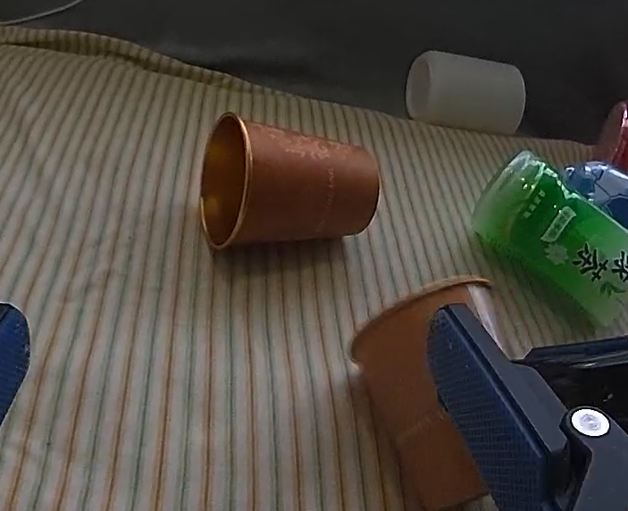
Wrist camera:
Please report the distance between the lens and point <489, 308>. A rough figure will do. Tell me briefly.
23 centimeters from the camera.

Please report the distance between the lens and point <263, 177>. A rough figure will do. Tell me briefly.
26 centimeters from the camera.

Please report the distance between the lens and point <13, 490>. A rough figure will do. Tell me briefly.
18 centimeters from the camera.

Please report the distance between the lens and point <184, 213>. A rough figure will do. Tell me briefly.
32 centimeters from the camera.

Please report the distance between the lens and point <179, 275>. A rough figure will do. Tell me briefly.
28 centimeters from the camera.

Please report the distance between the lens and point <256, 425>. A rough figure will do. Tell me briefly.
23 centimeters from the camera.

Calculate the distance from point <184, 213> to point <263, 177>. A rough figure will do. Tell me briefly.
It comes to 8 centimeters.

